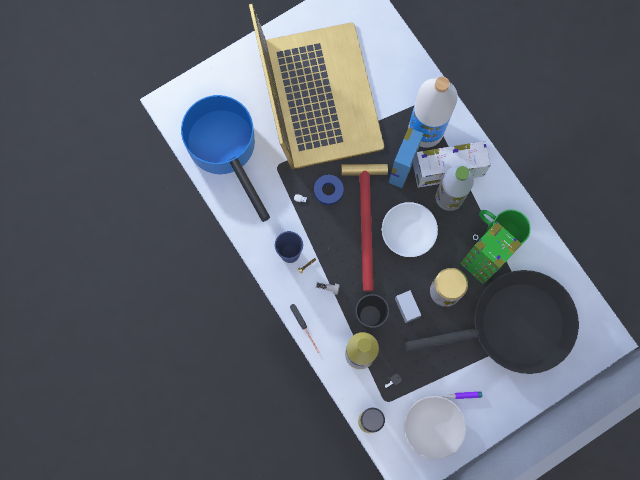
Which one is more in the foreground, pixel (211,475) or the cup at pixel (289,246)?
cup at pixel (289,246)
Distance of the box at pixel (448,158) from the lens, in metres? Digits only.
2.22
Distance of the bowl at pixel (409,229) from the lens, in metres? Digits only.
2.28
